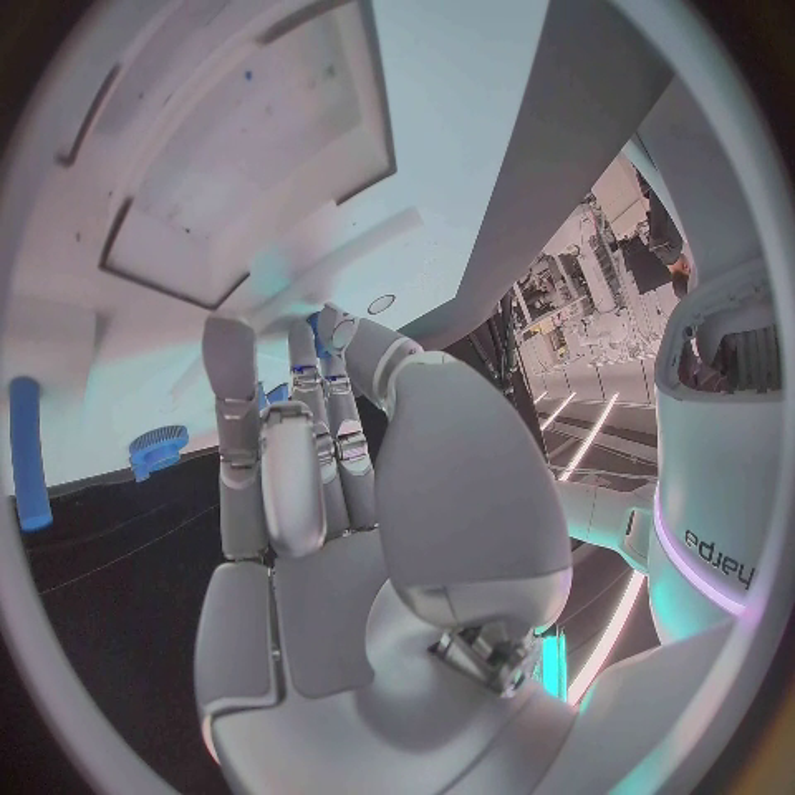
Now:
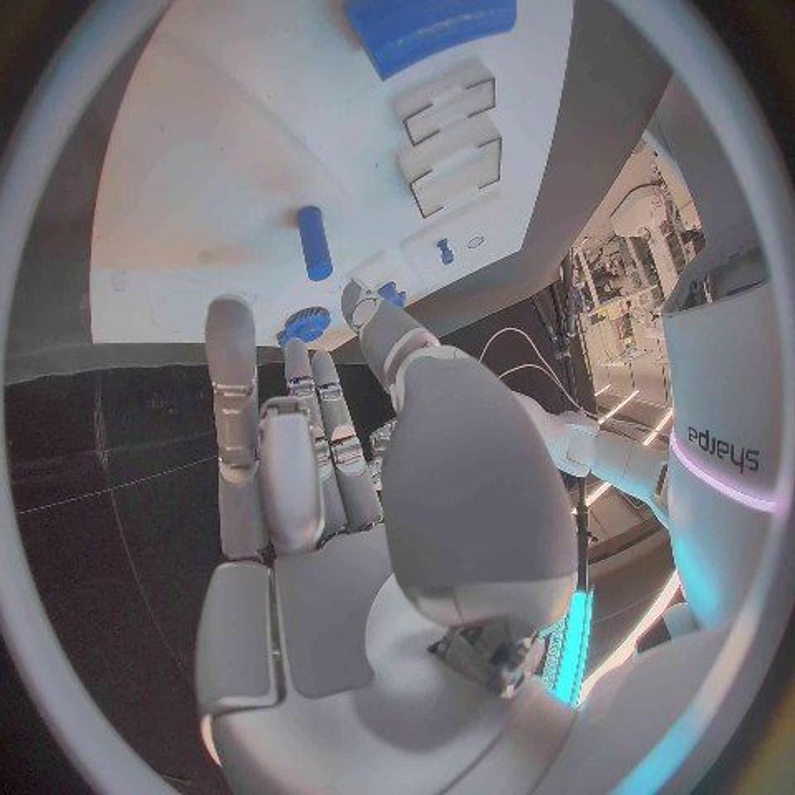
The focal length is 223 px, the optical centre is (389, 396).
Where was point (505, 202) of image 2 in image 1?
[428, 232]
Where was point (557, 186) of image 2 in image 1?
[516, 201]
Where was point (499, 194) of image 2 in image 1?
[414, 216]
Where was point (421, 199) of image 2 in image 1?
[175, 278]
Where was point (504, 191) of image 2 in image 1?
[424, 209]
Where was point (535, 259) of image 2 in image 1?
[473, 301]
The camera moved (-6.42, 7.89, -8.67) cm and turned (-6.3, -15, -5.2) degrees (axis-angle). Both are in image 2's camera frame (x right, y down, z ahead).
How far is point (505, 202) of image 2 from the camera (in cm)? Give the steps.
In image 1: (428, 232)
Lens distortion: too large to triangulate
Depth by eye ≈ 18.1 cm
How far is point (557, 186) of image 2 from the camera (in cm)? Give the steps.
In image 1: (516, 201)
Lens distortion: too large to triangulate
Depth by eye ≈ 16.3 cm
